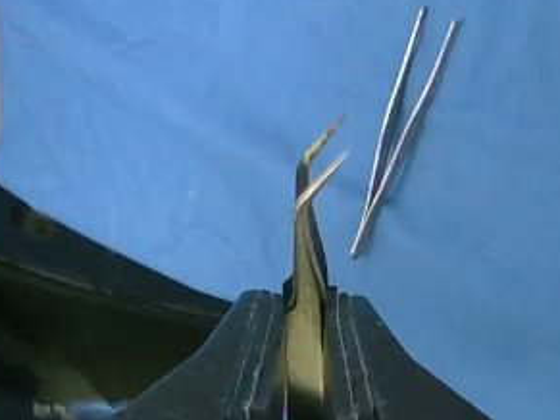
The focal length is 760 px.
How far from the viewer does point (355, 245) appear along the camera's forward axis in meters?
0.423

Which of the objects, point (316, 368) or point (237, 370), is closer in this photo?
point (237, 370)

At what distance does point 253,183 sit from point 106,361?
31.7cm

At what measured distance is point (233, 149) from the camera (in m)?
0.491

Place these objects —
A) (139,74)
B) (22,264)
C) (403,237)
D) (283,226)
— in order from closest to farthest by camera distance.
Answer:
1. (22,264)
2. (403,237)
3. (283,226)
4. (139,74)

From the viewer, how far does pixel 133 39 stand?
21.80 inches

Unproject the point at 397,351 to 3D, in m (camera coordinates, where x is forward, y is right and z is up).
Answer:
(0.105, 0.016, -0.020)

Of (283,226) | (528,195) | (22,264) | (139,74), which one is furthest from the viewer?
(139,74)

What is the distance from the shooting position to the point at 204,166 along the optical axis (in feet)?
1.686

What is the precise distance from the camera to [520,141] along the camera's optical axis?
0.351 m

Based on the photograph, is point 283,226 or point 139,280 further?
point 283,226

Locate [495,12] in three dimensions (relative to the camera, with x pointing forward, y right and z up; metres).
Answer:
(0.351, 0.101, 0.093)

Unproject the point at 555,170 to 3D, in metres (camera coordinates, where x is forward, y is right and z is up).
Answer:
(0.341, 0.126, 0.018)

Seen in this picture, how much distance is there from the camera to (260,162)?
47.5 cm

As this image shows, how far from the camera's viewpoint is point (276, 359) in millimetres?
110

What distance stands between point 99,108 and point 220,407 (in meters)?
0.539

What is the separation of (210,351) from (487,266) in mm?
288

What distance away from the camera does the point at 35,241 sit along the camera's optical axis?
151 mm

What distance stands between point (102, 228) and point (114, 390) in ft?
1.469

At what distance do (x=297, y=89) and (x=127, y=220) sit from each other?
20.6cm

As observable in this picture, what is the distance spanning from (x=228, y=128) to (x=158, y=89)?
0.077m

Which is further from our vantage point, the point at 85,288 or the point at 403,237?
the point at 403,237

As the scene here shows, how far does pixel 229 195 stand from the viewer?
0.500m
